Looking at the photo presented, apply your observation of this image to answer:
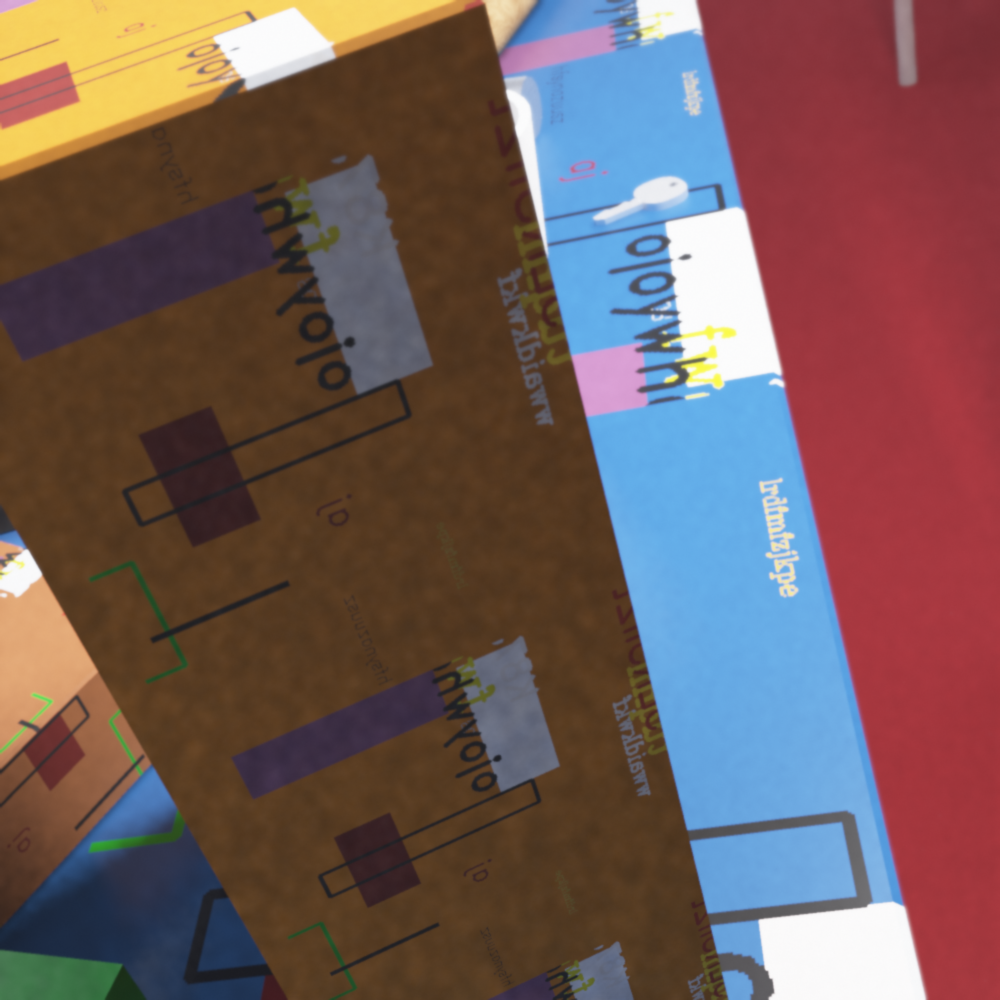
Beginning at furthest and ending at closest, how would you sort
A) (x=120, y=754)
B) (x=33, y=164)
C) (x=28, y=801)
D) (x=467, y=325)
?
(x=120, y=754) → (x=28, y=801) → (x=467, y=325) → (x=33, y=164)

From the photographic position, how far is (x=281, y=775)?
153mm

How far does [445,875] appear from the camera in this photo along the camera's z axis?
6.71 inches

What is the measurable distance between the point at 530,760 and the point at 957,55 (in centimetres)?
249.3

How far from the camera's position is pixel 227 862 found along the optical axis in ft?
0.515

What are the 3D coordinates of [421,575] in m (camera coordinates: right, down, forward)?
(-0.008, 0.008, 0.145)

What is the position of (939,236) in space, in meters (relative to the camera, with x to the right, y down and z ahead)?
(0.616, -0.369, 1.943)

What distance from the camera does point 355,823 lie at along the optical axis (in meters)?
0.161

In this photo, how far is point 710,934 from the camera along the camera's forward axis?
19.6 cm

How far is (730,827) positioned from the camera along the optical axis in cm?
30.4

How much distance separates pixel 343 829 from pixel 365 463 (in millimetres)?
49

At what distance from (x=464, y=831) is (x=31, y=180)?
0.304 ft

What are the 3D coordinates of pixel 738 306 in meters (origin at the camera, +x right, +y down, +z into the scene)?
(0.081, -0.066, 0.472)

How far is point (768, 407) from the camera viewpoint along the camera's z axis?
422mm

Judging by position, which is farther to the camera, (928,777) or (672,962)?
(928,777)

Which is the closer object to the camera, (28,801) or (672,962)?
(672,962)

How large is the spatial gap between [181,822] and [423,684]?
212 mm

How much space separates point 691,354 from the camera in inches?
17.92

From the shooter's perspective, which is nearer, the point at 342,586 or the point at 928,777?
the point at 342,586

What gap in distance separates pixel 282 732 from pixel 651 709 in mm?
45

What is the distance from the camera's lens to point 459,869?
0.171 metres

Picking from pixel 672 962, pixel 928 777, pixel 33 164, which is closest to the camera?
pixel 33 164

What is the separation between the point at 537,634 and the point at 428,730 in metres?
0.017
